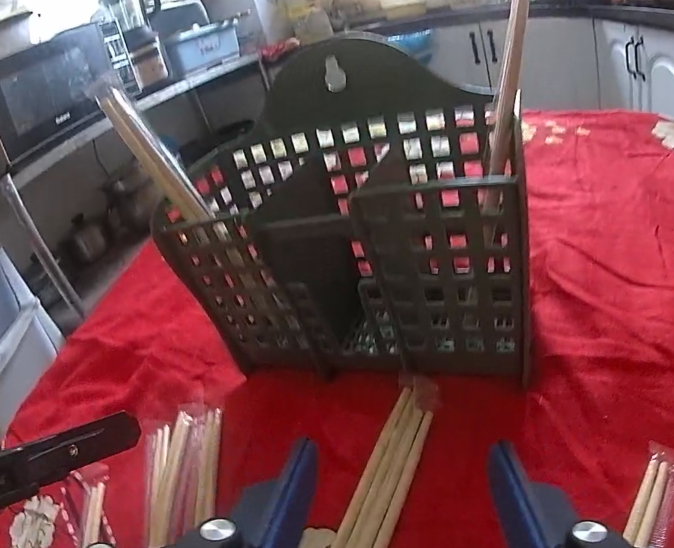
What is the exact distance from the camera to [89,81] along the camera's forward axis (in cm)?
88.2

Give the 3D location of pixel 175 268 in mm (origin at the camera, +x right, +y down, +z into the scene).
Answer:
(-88, -6, 219)

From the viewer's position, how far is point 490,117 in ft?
0.608

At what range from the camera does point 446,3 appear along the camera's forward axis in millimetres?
1589

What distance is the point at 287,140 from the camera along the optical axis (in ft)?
0.764

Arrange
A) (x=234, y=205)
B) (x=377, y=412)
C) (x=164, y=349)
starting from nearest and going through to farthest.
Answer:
(x=377, y=412) < (x=234, y=205) < (x=164, y=349)

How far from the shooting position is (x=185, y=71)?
4.178 feet

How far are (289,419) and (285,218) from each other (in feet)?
0.340

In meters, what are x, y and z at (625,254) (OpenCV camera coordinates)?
(0.180, -0.019, 0.223)

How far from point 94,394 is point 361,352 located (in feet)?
0.786

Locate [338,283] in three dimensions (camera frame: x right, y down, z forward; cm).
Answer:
(0.1, 0.5, 21.9)

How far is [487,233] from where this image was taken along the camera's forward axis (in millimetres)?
147

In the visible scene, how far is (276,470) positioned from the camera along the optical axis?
0.189 meters

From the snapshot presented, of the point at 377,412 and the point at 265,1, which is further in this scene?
the point at 265,1

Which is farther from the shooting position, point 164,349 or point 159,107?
point 159,107

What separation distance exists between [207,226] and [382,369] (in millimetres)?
116

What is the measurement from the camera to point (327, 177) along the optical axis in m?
0.233

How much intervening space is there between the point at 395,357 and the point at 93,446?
0.520ft

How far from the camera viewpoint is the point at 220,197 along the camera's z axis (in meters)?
0.252

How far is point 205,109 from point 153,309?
168.2 centimetres

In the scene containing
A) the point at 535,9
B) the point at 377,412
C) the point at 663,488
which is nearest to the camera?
the point at 663,488

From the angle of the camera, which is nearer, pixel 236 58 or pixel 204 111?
pixel 236 58

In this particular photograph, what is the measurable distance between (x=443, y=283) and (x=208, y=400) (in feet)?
0.538
